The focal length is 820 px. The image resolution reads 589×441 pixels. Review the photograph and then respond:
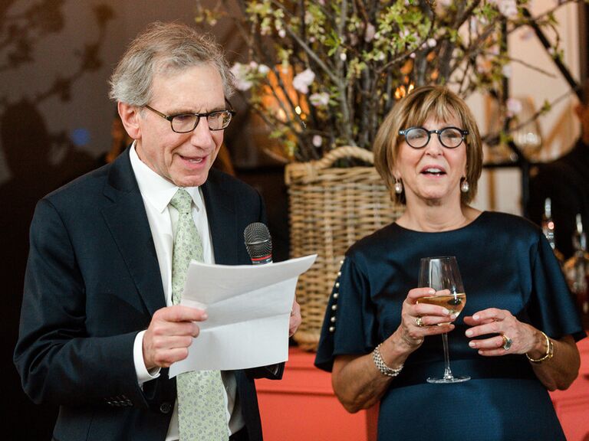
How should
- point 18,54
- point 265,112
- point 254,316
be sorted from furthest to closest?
1. point 265,112
2. point 18,54
3. point 254,316

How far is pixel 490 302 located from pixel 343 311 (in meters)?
0.39

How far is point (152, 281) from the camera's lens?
1.62 metres

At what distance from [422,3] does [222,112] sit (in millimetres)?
1447

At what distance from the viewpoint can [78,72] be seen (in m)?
2.78

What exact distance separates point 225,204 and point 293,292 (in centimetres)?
37

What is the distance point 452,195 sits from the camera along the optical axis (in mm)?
2262

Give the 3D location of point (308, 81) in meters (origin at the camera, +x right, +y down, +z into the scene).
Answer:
(0.05, -0.48, 2.80)

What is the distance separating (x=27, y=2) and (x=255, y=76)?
80cm

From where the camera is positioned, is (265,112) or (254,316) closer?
(254,316)

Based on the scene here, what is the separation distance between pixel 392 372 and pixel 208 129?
0.85m

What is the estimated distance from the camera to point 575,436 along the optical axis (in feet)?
8.80

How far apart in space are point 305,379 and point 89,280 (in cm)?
136

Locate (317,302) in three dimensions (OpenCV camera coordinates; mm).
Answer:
(83, 290, 2904)

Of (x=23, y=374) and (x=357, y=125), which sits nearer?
(x=23, y=374)

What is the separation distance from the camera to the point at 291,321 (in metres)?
1.71

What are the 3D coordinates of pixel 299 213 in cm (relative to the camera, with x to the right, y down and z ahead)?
(2, -2, 297)

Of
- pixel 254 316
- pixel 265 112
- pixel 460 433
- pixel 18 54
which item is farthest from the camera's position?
pixel 265 112

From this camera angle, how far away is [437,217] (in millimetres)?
2266

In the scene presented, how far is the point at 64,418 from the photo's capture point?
5.32 feet

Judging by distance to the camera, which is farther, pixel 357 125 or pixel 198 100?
pixel 357 125

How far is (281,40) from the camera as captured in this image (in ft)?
10.3

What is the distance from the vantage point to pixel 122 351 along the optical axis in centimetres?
147
